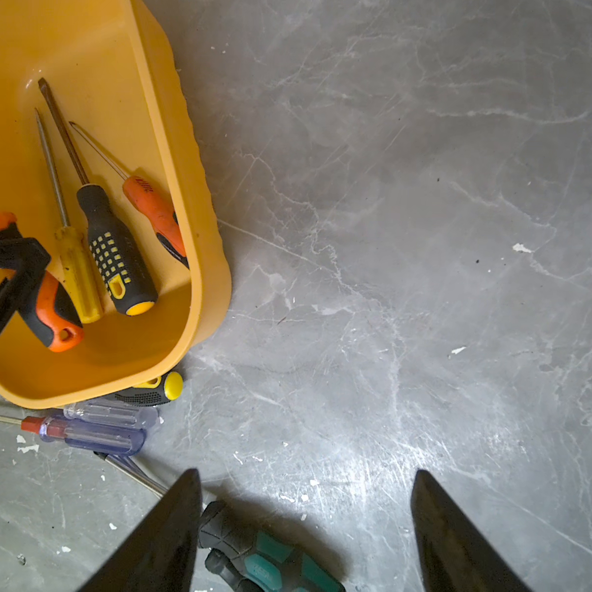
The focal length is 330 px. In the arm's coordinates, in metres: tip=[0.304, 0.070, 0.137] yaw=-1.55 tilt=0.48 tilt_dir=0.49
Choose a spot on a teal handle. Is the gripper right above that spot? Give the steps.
Teal handle: at (269, 559)
Where the gripper would land: (341, 368)
Offset right in the picture ~ -0.042 m
Offset up in the picture ~ -0.114 m
Picture right, in the arm's axes = (cos(yaw), sin(yaw)) = (cos(-1.55), sin(-1.55)) = (0.021, -1.000)
Picture up, in the arm's axes = (-sin(yaw), cos(yaw)) = (1.000, 0.021)
Move = offset right * picture right + offset up * picture up = -0.042 * (0.021, -1.000) + (-0.114) * (1.000, 0.021) = (-0.115, 0.040) m
Goal = tip + move = (0.304, 0.070) + (-0.115, 0.040) = (0.189, 0.110) m
Length of the move = sqrt((-0.115)**2 + 0.040**2) = 0.122 m
Lined up (within 0.02 m)? 0.122 >= 0.02, so no
